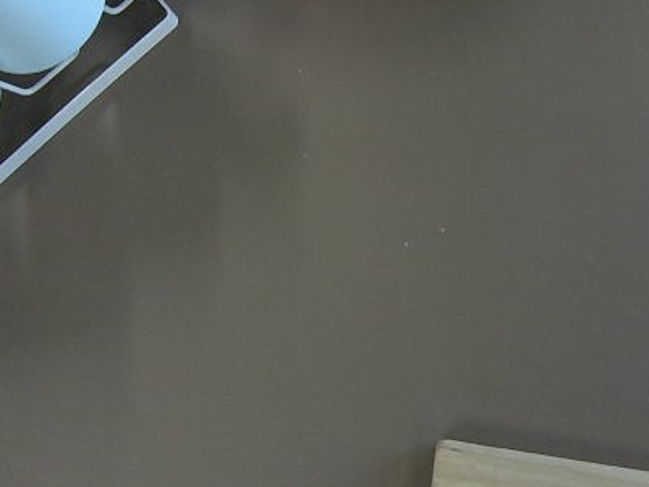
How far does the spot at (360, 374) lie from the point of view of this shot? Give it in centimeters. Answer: 43.1
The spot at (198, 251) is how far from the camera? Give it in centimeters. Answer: 45.1
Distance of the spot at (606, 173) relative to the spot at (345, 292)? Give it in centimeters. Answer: 16.3
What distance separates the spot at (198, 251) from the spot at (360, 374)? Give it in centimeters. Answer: 11.9
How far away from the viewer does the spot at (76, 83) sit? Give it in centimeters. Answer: 46.6
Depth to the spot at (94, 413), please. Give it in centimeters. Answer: 45.4
